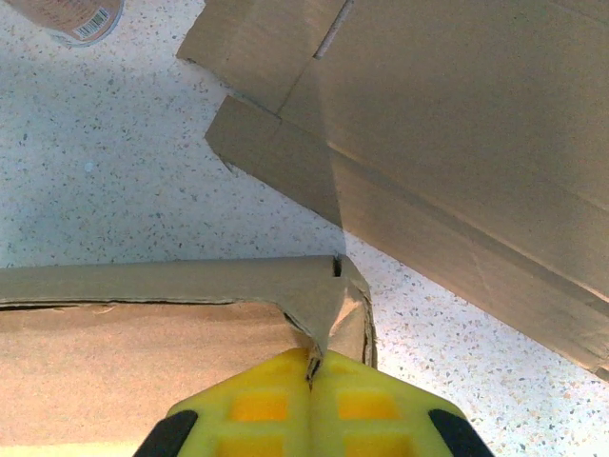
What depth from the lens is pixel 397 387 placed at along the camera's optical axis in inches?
2.80

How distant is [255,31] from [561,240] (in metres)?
0.27

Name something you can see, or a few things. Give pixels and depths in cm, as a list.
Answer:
- can (68,15): 27.0 cm

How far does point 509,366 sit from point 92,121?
0.36m

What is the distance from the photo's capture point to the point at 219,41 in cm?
28.1

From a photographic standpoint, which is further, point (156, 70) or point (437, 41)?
point (156, 70)

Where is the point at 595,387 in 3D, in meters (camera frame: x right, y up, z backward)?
(0.191, -0.102, -0.243)

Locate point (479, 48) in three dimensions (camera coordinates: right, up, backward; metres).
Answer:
(0.125, 0.133, -0.267)

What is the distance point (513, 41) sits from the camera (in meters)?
0.27

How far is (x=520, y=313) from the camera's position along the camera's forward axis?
0.25 metres

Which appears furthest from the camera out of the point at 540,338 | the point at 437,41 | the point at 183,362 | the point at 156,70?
the point at 156,70

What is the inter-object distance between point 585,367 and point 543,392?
3.2 centimetres

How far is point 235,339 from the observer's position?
8.60 inches

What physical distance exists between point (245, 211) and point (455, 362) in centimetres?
18.3

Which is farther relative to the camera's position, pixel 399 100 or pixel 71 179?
pixel 71 179

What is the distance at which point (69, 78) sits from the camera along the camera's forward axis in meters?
0.30

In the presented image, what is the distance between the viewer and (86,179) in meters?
0.29

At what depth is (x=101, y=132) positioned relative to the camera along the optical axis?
29.7 cm
